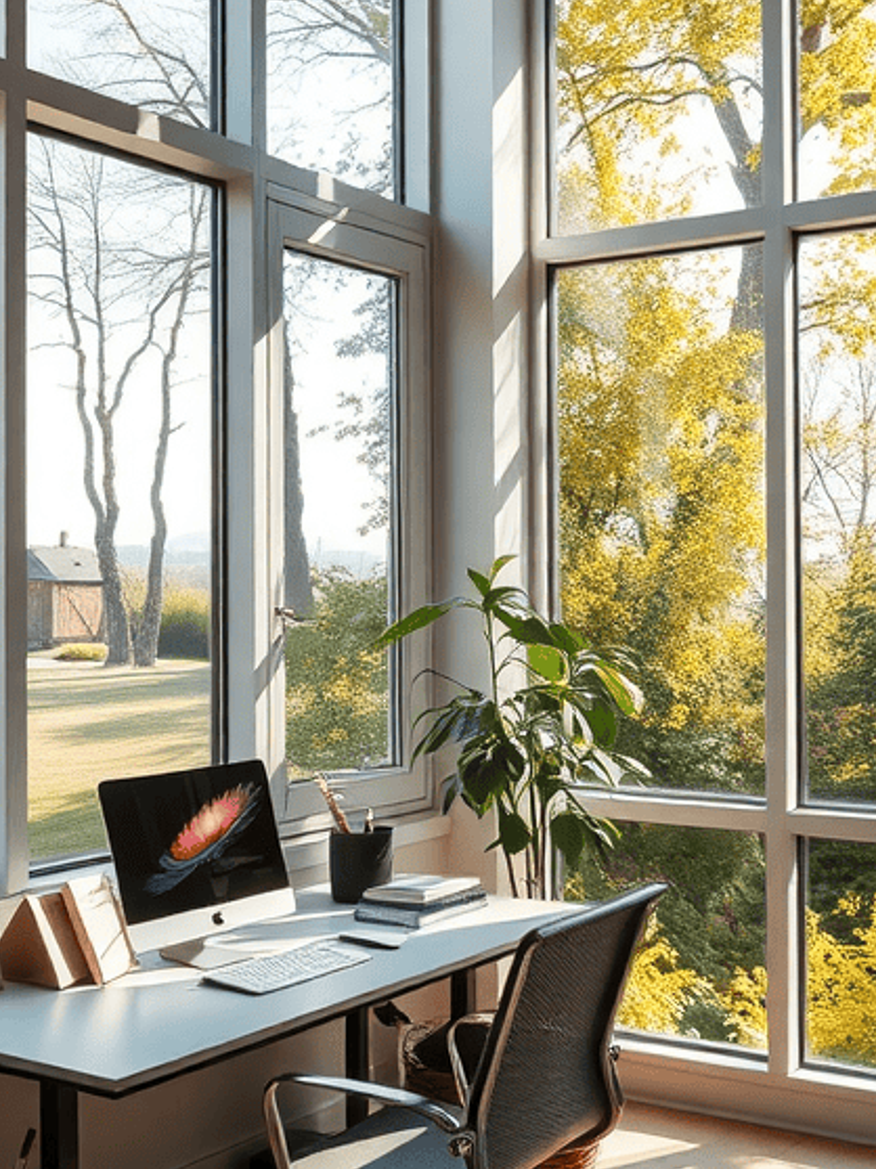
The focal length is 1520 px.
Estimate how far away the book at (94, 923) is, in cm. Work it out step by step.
Opposite edges: (83, 878), (118, 978)
Real size ~ 20.0 cm
Size in pixels = sqrt((118 - 83)**2 + (978 - 878)**2) = 106 px
Depth = focal length * real size / size in pixels = 1520 * 20.0 / 106 = 286.8 cm
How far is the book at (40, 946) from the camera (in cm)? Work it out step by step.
Opposite edges: (53, 892), (53, 989)
Real size ~ 17.8 cm
Size in pixels = 989 - 892 = 97 px
Depth = focal length * real size / size in pixels = 1520 * 17.8 / 97 = 278.9 cm
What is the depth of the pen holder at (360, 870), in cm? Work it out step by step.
Opposite edges: (356, 831), (356, 904)
Real size ~ 16.8 cm
Size in pixels = 904 - 831 = 73 px
Depth = focal length * real size / size in pixels = 1520 * 16.8 / 73 = 349.8 cm
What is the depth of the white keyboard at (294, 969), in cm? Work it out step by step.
Opposite edges: (202, 980), (368, 954)
Real size ~ 32.0 cm
Size in pixels = sqrt((368 - 202)**2 + (980 - 954)**2) = 168 px
Depth = focal length * real size / size in pixels = 1520 * 32.0 / 168 = 289.5 cm
